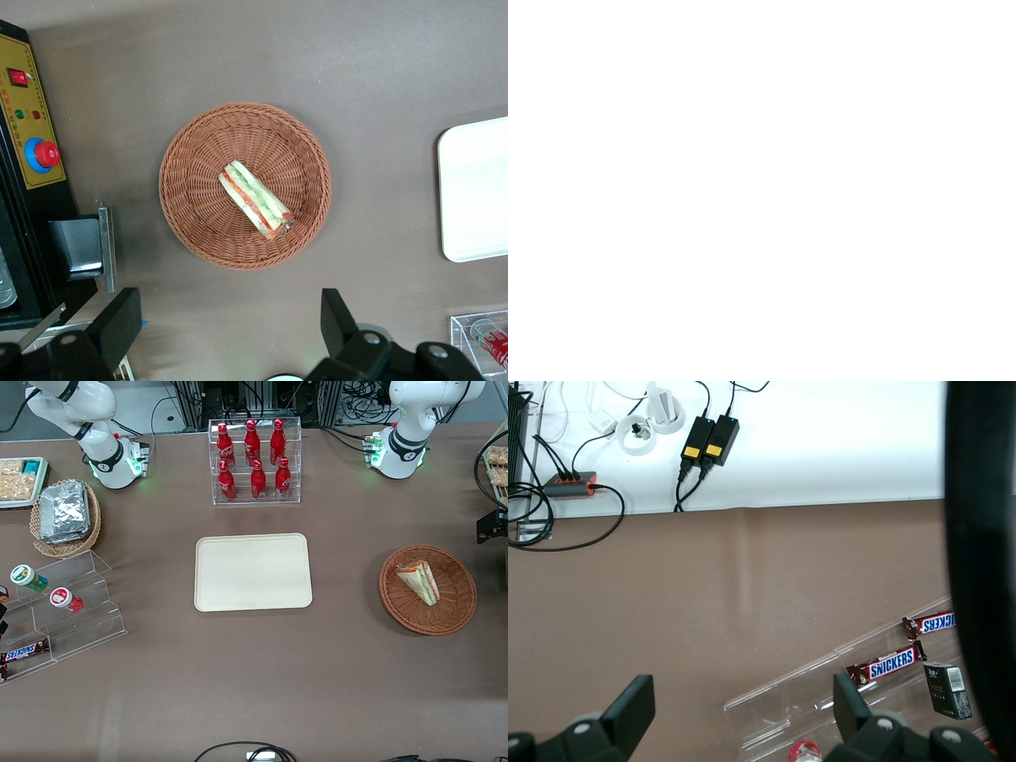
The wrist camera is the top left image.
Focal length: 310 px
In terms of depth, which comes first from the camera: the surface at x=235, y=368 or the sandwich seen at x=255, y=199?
sandwich seen at x=255, y=199
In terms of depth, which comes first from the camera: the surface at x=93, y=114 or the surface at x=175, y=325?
surface at x=93, y=114
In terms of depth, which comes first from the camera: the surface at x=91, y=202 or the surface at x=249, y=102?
surface at x=249, y=102
